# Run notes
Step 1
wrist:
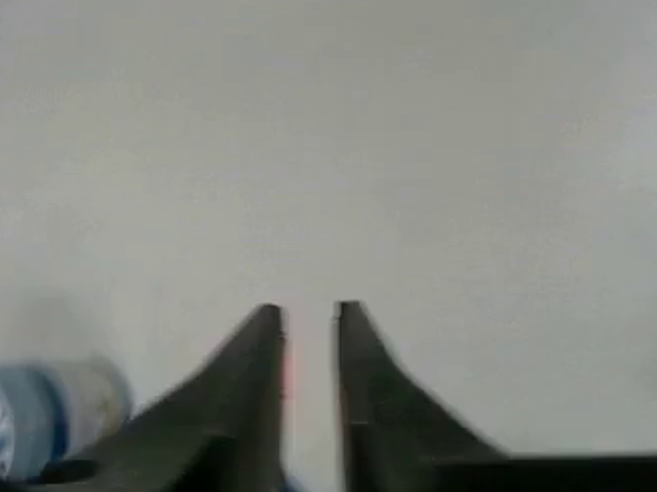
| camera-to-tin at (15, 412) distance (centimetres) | 33.6 |
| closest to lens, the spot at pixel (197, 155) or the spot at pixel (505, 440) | spot at pixel (505, 440) |
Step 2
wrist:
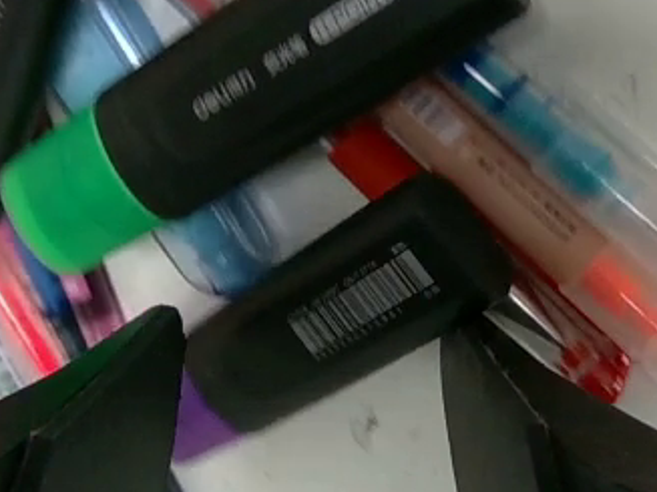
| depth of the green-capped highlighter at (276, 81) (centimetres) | 11.9 |
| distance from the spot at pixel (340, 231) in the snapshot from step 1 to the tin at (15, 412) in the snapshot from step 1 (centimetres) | 15.7 |
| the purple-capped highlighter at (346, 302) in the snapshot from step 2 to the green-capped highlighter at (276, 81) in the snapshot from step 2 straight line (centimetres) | 3.8 |
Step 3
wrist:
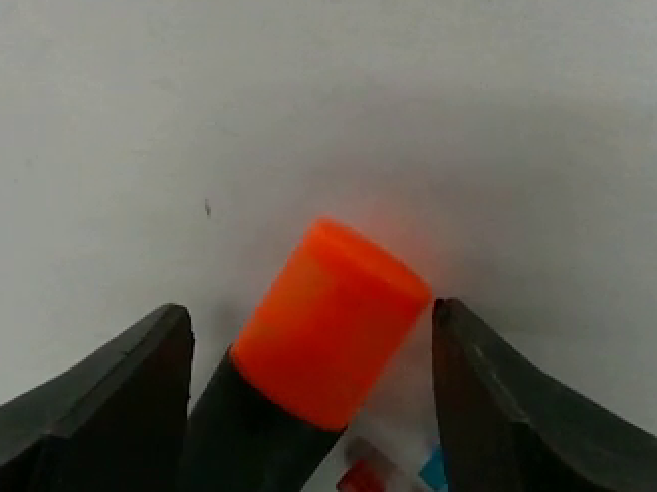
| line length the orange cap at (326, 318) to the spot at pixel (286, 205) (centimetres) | 2.8 |
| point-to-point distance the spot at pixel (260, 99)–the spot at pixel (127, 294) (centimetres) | 5.7 |
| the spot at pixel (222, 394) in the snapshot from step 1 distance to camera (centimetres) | 9.9 |
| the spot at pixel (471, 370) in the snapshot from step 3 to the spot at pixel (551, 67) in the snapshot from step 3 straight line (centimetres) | 5.8 |
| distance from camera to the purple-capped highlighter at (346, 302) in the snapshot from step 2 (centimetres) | 13.1 |
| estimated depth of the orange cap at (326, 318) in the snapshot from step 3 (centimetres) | 14.3 |
